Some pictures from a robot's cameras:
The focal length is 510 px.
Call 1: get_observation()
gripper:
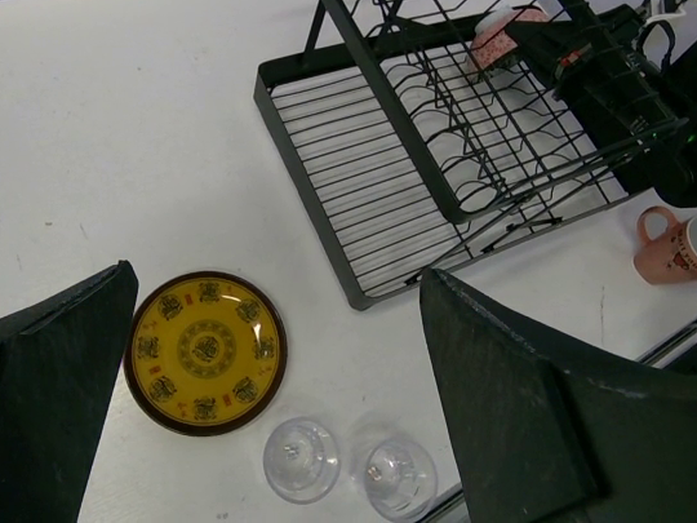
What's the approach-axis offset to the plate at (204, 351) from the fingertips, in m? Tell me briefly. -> Approximately 0.126 m.
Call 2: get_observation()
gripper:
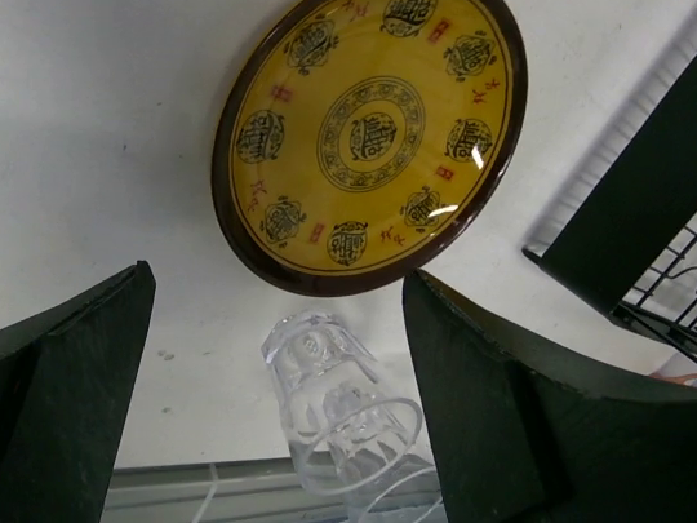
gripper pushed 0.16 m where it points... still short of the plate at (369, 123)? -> No
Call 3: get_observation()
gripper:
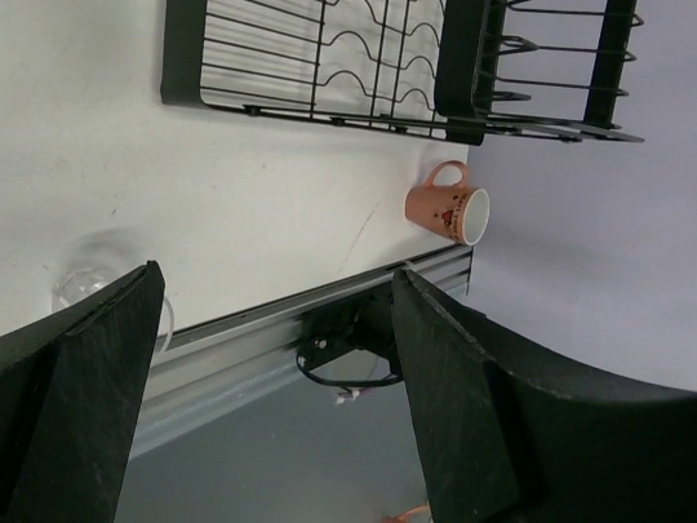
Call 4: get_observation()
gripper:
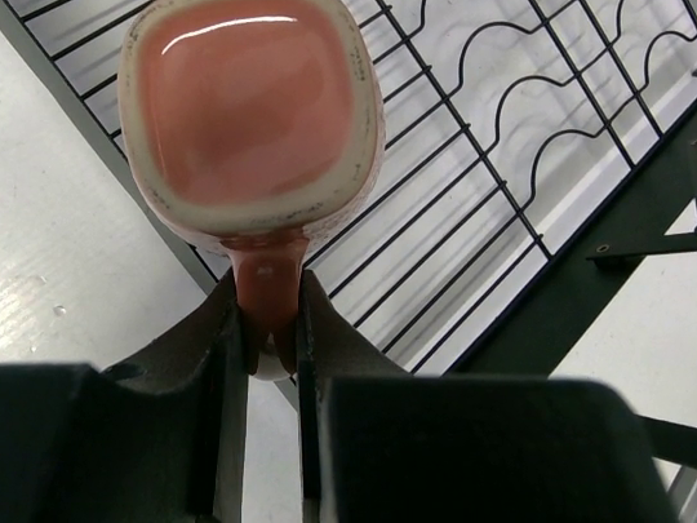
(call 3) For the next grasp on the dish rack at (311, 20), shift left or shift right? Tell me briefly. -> Right, as far as I can tell.
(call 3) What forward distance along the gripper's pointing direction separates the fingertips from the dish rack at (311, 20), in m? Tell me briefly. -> 0.329 m from the fingertips.
